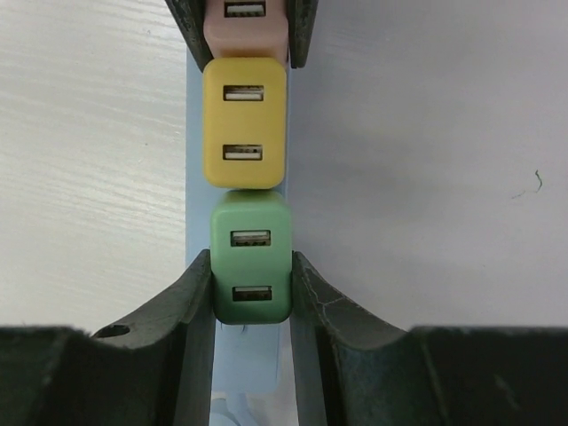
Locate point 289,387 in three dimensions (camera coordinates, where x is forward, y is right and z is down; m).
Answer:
(0.216, 0.003, 0.098)

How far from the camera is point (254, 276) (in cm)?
12.1

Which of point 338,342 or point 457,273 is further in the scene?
point 457,273

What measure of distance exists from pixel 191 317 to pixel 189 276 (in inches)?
1.19

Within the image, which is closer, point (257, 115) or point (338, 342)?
point (338, 342)

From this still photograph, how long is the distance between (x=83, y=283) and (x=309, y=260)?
0.12 m

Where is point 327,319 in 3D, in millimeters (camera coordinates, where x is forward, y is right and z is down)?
(82, 9, 23)

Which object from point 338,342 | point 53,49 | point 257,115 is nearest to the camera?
point 338,342

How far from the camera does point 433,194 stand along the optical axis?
20.2 centimetres

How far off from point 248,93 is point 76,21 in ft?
0.42

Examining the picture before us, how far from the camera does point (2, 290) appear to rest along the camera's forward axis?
0.20 meters

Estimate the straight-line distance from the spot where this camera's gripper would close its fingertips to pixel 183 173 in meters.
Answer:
0.07

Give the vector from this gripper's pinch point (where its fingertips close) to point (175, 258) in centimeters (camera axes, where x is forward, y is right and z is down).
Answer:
(5.5, -4.7, 0.7)

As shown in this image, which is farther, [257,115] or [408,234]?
[408,234]

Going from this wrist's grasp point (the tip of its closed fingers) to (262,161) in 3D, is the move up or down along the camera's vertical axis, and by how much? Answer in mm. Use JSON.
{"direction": "up", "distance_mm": 33}

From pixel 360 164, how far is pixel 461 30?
0.08m

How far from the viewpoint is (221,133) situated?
115 millimetres

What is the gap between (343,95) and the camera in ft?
0.63

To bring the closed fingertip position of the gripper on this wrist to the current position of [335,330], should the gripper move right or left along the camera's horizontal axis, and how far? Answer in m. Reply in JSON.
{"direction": "right", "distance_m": 0.022}

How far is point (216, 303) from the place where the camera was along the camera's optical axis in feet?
0.35

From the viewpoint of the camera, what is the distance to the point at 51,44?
0.18m

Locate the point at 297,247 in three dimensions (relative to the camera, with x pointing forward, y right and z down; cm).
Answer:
(20.5, 0.7, 1.8)

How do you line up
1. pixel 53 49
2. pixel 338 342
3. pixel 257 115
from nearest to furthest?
pixel 338 342 < pixel 257 115 < pixel 53 49

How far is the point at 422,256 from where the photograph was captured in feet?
0.68

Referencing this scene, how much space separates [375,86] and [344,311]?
0.14 m

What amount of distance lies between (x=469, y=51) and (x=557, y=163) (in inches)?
2.84

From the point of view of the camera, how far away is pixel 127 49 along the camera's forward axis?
186 mm
